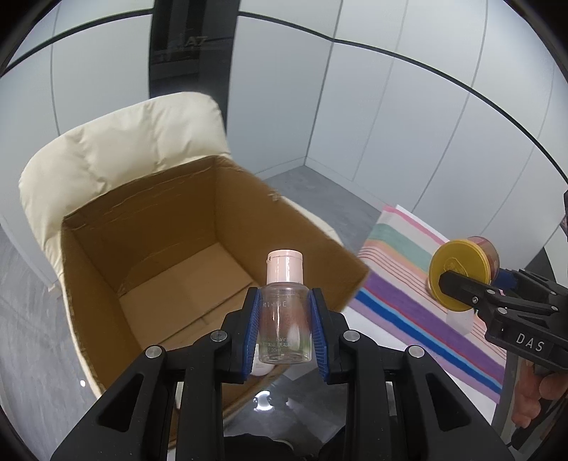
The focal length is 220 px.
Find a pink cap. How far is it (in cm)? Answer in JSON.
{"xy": [284, 266], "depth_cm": 11.6}
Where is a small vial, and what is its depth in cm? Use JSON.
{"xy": [284, 332], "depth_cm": 10.2}
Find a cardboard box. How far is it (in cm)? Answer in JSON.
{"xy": [166, 253], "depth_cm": 38.8}
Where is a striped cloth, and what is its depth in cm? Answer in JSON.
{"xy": [399, 248], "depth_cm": 50.9}
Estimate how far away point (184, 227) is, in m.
0.384
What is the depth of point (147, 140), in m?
0.379
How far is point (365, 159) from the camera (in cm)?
129.9
